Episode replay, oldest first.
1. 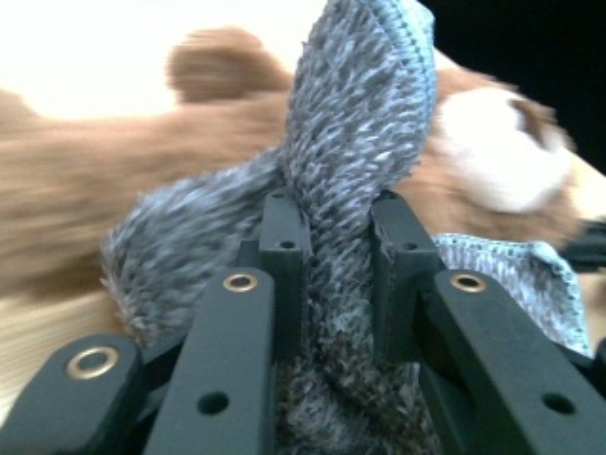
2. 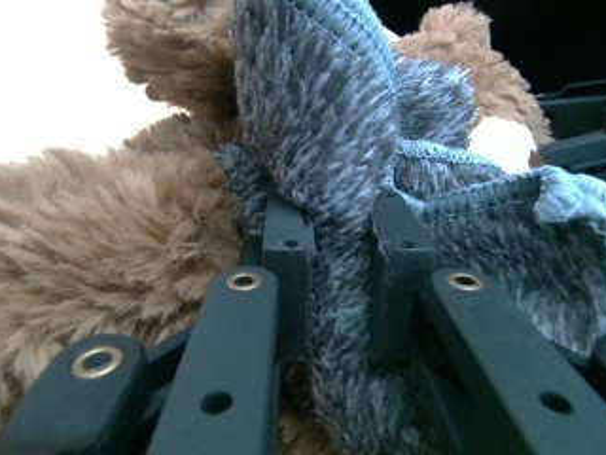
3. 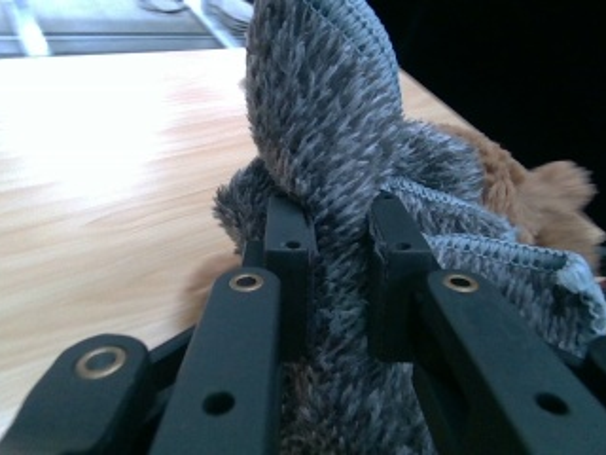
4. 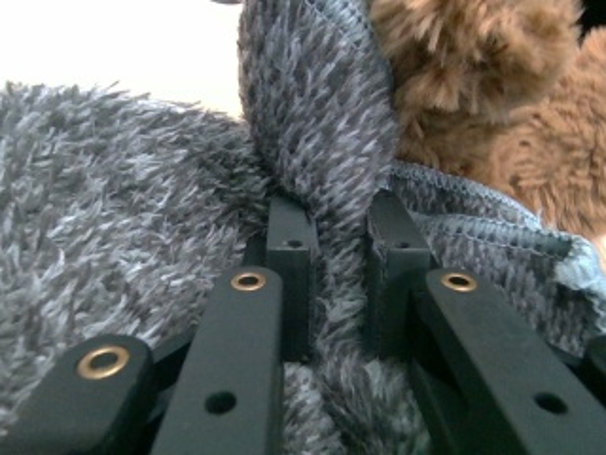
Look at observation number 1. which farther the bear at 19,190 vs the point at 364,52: the bear at 19,190
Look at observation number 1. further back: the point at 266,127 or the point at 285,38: the point at 285,38
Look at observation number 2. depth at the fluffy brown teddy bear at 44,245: 9.9 cm
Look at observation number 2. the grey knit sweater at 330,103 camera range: 9.5 cm
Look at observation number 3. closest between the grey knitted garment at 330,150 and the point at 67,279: the grey knitted garment at 330,150
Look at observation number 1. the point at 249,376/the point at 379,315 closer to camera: the point at 249,376
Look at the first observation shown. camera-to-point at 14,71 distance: 29.4 cm
